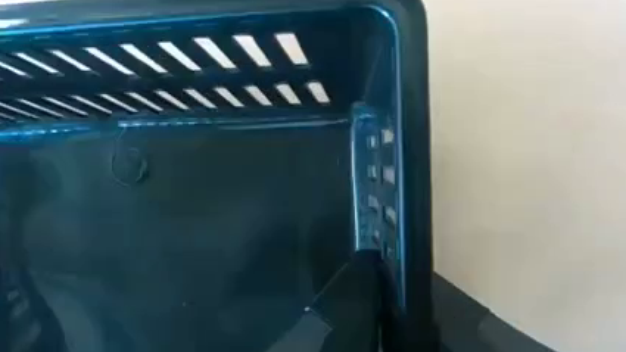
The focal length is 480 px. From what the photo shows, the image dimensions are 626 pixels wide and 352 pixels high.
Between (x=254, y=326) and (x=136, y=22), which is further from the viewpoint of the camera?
(x=254, y=326)

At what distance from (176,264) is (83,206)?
0.034m

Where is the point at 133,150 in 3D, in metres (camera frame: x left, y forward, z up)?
(0.053, 0.145, 0.007)

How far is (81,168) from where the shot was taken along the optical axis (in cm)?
14.8

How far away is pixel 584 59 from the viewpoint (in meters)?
0.122

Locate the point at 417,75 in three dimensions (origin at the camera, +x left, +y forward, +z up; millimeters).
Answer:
(-15, 70, 15)

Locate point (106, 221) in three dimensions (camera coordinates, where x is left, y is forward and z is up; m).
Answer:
(0.062, 0.148, -0.014)

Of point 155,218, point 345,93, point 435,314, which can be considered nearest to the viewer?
point 435,314

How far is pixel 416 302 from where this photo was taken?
0.073 metres

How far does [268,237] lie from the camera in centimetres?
13.8

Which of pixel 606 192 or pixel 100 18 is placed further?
pixel 606 192

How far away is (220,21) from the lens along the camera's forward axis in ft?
0.250

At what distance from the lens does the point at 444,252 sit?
0.132 meters

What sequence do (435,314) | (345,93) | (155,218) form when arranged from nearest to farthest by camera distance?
(435,314)
(345,93)
(155,218)

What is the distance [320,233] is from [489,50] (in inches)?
2.68

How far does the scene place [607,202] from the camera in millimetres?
122

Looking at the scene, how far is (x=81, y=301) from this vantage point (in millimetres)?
150

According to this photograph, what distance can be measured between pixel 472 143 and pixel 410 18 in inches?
2.63

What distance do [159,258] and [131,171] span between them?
1.07 inches

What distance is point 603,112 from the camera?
0.122 meters

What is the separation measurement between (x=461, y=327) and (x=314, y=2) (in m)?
0.052

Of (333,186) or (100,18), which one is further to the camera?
(333,186)

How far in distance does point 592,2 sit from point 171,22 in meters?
0.107
